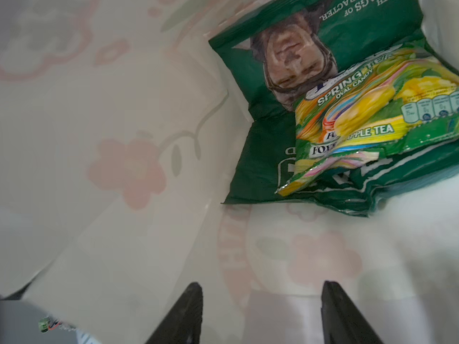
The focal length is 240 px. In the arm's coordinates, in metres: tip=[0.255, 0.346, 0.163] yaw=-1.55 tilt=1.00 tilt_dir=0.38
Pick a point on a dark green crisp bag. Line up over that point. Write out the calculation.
Dark green crisp bag: at (301, 20)
Spot straight below the gripper: (309, 289)
Gap right in the image ≈ 0.012 m (measured parallel to the ground, though from here the point appears left of the landing spot)
Gap up in the image ≈ 0.217 m
Image right, in the arm's axes = (cos(yaw), sin(yaw)) = (cos(-1.55), sin(-1.55)) = (0.021, -1.000)
Image up, in the arm's axes = (-sin(yaw), cos(yaw)) = (1.000, 0.021)
Move = gap right * image right + gap up * image up = 0.012 * (0.021, -1.000) + 0.217 * (1.000, 0.021) = (0.217, -0.007) m
Goal = tip + move = (0.255, 0.346) + (0.217, -0.007) = (0.472, 0.339) m
Distance to move = sqrt(0.217^2 + (-0.007)^2) = 0.217 m
Lined up before the move (within 0.02 m)? 0.217 >= 0.02, so no
